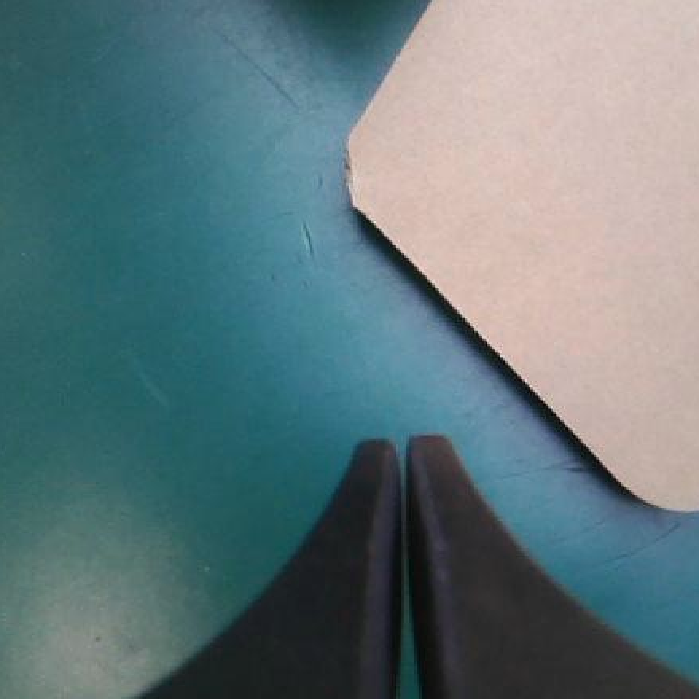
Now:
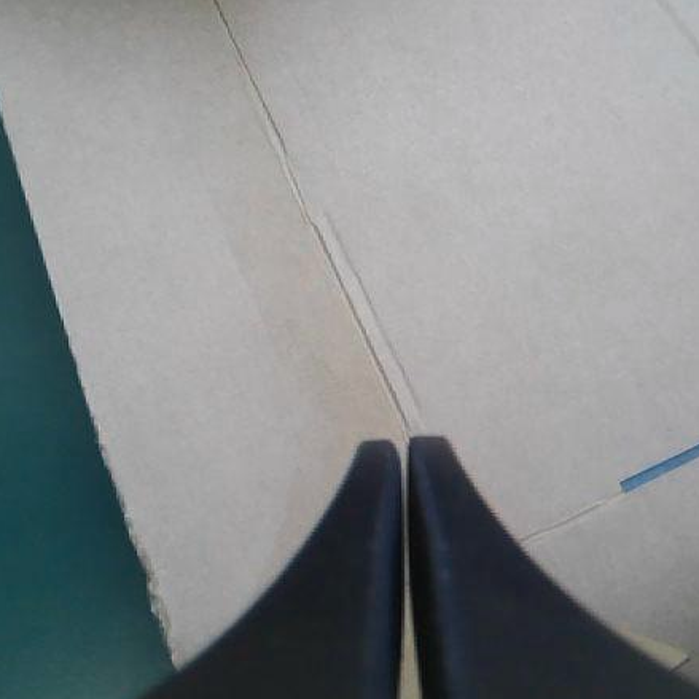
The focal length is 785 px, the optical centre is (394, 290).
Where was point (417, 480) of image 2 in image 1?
on the gripper
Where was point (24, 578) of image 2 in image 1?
out of view
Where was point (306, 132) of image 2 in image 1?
out of view
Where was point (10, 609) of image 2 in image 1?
out of view
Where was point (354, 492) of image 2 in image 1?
on the gripper
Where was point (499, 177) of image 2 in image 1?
out of view
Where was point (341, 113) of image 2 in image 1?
out of view
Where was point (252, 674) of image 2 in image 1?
on the gripper
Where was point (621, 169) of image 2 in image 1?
out of view
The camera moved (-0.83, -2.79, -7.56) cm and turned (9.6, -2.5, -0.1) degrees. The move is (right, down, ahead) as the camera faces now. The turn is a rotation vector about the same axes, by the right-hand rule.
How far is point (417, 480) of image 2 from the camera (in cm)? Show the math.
Same point in image 1: it moves with the camera, so can't triangulate
Depth ~ 10.1 cm
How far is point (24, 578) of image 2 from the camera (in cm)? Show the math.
Same point in image 1: out of view, so can't triangulate
Depth ~ 26.9 cm
